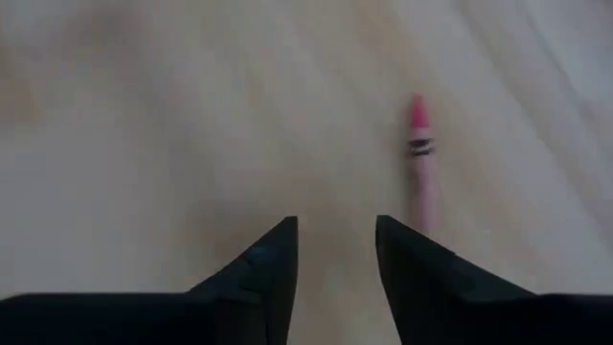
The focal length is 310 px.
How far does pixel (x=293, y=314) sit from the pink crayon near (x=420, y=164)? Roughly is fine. About 3 inches
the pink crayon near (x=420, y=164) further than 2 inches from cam Yes
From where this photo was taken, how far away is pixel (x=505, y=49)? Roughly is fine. About 5 inches
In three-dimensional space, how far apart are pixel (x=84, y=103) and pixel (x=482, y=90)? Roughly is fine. About 6 inches
